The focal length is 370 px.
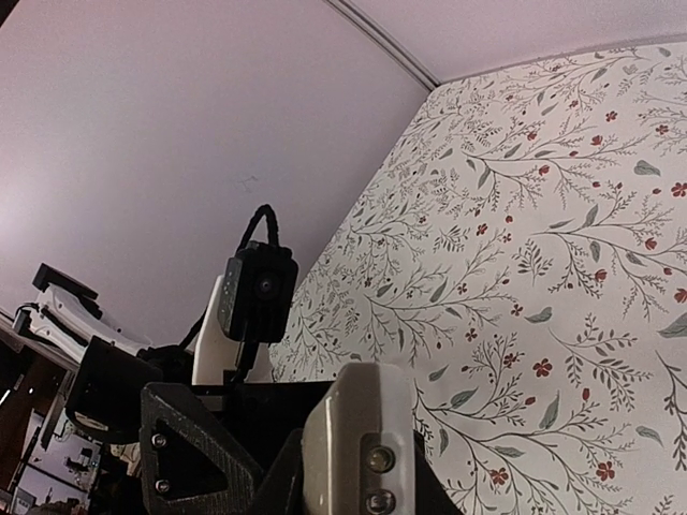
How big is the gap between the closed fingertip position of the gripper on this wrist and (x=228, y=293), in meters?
0.118

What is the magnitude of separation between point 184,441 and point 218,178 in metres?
0.659

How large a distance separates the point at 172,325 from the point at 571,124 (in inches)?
32.52

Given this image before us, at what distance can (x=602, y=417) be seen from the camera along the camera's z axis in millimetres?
200

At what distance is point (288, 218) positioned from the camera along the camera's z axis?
788 millimetres

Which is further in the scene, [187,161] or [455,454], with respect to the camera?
[187,161]

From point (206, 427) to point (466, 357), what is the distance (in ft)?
0.922

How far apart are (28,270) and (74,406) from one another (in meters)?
0.674

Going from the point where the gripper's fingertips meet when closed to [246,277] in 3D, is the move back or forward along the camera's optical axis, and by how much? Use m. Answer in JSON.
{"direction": "forward", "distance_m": 0.093}

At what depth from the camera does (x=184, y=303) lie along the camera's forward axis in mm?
750

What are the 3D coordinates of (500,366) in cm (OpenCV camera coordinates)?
(14.1, 9.9, 30.1)

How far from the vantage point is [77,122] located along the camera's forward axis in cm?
57.8

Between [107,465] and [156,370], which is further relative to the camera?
[107,465]

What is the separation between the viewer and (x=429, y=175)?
23.00 inches

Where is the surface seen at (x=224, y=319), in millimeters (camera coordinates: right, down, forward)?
(-64, 34, 187)

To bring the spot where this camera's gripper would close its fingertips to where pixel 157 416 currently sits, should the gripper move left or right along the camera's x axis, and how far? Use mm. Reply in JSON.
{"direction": "left", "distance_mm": 80}

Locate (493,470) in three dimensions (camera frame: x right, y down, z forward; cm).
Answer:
(12.1, 17.5, 24.7)

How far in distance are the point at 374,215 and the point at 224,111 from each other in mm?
373

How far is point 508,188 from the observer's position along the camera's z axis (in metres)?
0.414

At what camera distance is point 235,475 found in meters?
0.101

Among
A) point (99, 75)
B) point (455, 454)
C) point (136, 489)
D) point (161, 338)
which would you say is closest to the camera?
point (455, 454)

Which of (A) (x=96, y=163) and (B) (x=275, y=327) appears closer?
(B) (x=275, y=327)

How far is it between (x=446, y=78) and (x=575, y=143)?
19.46 inches

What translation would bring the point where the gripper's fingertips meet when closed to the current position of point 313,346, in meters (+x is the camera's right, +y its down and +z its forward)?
(-0.053, 0.096, 0.501)

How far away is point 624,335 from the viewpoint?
0.715ft

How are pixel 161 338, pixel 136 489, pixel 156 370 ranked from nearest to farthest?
1. pixel 156 370
2. pixel 161 338
3. pixel 136 489

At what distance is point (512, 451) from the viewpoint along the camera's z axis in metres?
0.244
